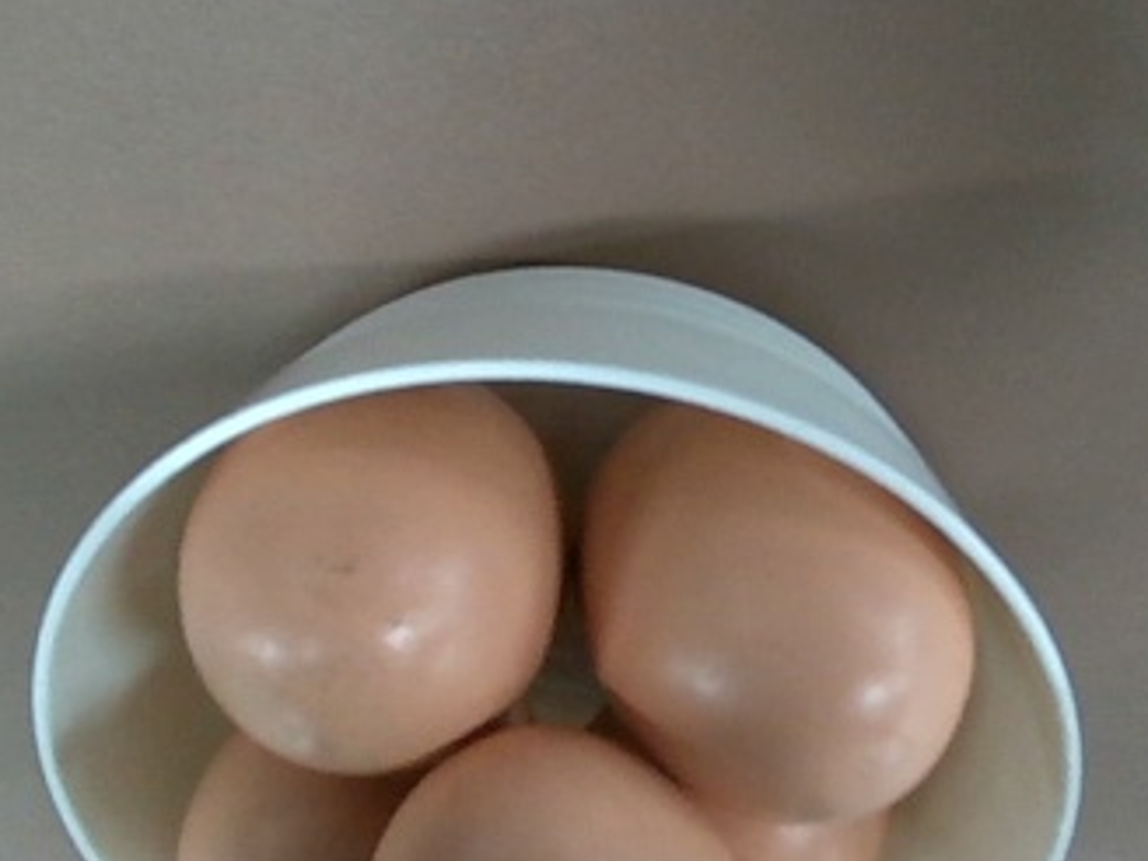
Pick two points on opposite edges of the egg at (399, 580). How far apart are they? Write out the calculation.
Physical size ≈ 4.0 cm
Edges: (179, 608), (558, 560)
Size in pixels = sqrt((558 - 179)^2 + (608 - 560)^2) = 382 px
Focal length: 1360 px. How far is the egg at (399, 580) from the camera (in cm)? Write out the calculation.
Depth = focal length * physical size / size in pixels = 1360 * 4.0 / 382 = 14.2 cm
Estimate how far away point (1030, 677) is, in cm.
15.1
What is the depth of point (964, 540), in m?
0.13
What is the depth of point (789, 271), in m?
0.17
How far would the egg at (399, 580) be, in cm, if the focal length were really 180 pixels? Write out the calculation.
Depth = focal length * physical size / size in pixels = 180 * 4.0 / 382 = 1.9 cm
